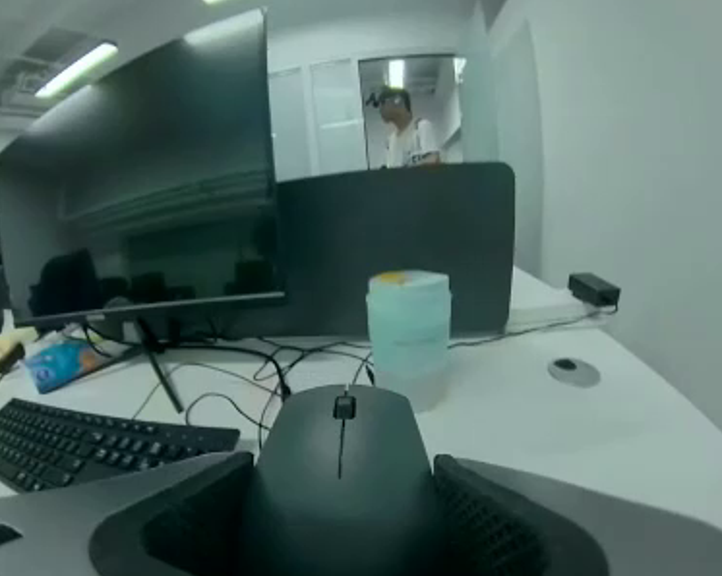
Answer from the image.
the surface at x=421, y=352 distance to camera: 277 mm.
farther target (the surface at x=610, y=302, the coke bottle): Can't see any coke bottle.
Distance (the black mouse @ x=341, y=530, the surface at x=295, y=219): 379 mm.
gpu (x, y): Gpu not visible.
